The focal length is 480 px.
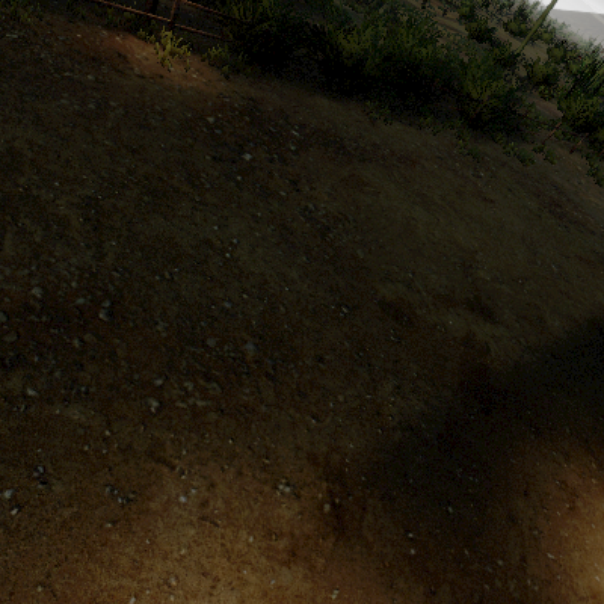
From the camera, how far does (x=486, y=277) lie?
8.39 m

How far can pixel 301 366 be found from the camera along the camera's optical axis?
5023 millimetres

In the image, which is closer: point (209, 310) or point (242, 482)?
point (242, 482)

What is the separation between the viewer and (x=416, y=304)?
6.76m

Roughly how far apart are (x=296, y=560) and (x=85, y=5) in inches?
385

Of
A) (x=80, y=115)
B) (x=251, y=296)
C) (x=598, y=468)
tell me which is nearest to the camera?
(x=251, y=296)

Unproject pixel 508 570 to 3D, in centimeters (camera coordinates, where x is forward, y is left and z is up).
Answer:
(436, -192, -250)

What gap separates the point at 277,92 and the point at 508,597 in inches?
387

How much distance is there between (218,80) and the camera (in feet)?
31.5

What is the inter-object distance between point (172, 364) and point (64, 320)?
3.24 feet

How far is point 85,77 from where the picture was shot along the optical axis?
7.43 meters

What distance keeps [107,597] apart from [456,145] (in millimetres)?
13257

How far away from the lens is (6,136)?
5.62 metres

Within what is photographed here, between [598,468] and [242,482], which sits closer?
[242,482]

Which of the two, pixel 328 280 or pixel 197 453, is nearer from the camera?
pixel 197 453

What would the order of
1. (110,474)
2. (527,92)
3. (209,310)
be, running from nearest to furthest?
(110,474) → (209,310) → (527,92)

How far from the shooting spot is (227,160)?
737 centimetres

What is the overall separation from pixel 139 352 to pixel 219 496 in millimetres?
1451

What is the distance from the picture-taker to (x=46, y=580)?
2956 mm

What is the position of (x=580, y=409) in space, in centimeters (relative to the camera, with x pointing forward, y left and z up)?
(675, -396, -154)

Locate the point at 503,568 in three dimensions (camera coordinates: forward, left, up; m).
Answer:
(4.35, -1.87, -2.48)

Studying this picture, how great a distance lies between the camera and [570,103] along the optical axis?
23555 millimetres

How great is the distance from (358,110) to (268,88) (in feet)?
8.75
